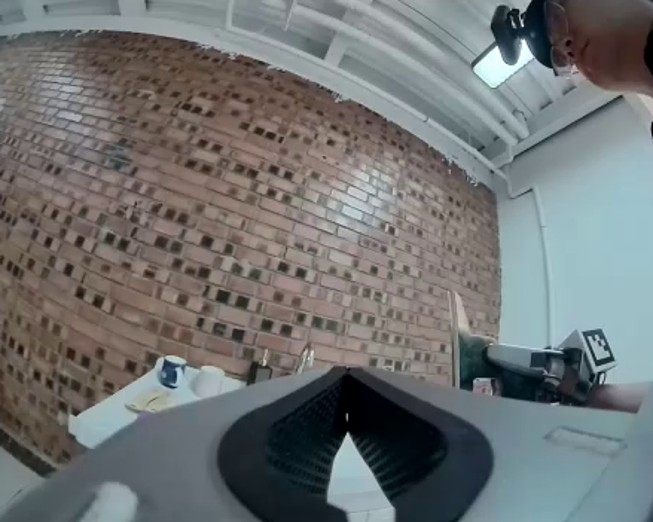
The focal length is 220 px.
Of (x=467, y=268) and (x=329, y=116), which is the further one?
(x=467, y=268)

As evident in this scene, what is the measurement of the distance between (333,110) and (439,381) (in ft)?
5.497

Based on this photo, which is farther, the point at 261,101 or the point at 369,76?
the point at 369,76

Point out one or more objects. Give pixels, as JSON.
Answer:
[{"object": "panel", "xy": [458, 338]}]

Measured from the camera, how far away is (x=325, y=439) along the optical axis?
0.085 metres

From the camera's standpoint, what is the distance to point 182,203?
2.750 ft

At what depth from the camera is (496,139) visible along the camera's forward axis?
1.564m

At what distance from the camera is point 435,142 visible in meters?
1.462

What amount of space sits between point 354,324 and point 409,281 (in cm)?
38.4

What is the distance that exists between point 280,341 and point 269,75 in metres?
1.462

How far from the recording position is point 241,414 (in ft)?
0.218

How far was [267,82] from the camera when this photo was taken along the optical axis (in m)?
1.088

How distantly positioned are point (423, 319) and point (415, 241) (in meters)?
0.425

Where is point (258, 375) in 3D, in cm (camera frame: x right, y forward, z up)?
(-24.0, 72.0, -39.6)

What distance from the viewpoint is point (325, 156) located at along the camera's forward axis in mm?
1103

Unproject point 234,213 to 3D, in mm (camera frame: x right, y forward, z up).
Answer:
(-388, 903, 199)

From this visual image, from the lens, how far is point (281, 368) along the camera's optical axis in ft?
2.769

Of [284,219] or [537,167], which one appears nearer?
[284,219]
